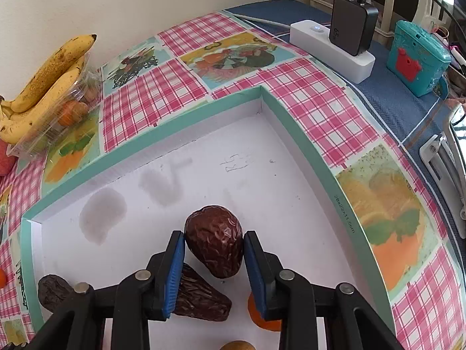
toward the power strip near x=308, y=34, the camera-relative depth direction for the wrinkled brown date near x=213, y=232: farther
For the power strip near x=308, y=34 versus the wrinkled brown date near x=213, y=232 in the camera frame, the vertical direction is up.
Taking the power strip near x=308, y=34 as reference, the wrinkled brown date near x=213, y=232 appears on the left side in the photo.
